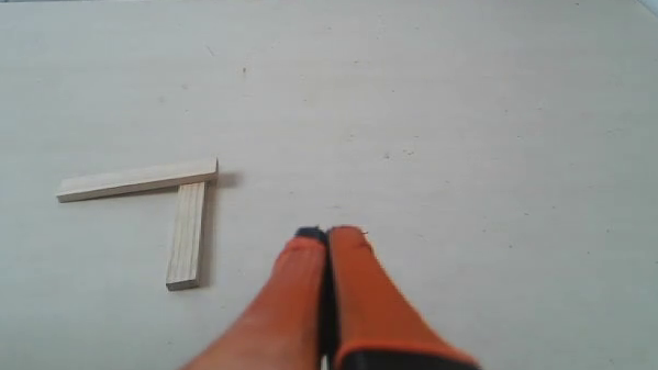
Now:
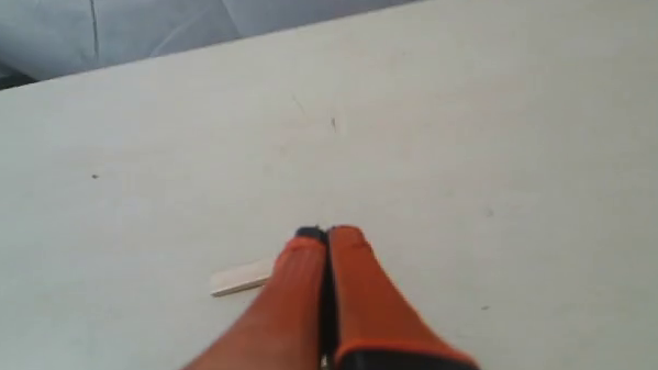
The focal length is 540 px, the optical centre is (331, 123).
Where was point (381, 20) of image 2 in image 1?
[312, 2]
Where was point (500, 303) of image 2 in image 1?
[381, 231]
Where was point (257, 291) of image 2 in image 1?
[114, 201]
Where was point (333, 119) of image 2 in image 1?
[243, 68]
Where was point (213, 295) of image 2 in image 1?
[60, 199]
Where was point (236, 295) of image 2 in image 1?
[89, 203]
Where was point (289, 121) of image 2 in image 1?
[196, 64]
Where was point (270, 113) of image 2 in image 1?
[177, 56]
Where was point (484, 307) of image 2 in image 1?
[364, 234]
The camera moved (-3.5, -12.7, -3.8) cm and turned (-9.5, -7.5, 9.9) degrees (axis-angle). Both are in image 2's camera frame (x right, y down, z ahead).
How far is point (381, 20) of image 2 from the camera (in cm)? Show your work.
Same point in image 1: (312, 2)
Lens distortion: small
Corrected for the turn = (312, 2) rotated by (9.5, 7.5, -9.9) degrees = (354, -97)
Disparity in y = -97 - 20 = -117 px
Pixels from centre = -97 - 123 = -220 px
Depth = (focal length * move down - pixels from centre * move ahead) / disparity = (540 * (-12.7) - (-220) * (-3.8)) / (-117) = (-6858 - 836) / (-117) = -7694 / (-117) = 65.8 cm
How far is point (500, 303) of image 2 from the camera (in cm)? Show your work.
Same point in image 1: (381, 231)
Lens distortion: small
Corrected for the turn = (381, 231) rotated by (9.5, 7.5, -9.9) degrees = (462, 125)
Disparity in y = 125 - 303 = -178 px
Pixels from centre = 125 - 123 = 2 px
Depth = (focal length * move down - pixels from centre * move ahead) / disparity = (540 * (-12.7) - 2 * (-3.8)) / (-178) = (-6858 - (-7.6)) / (-178) = -6850.4 / (-178) = 38.5 cm
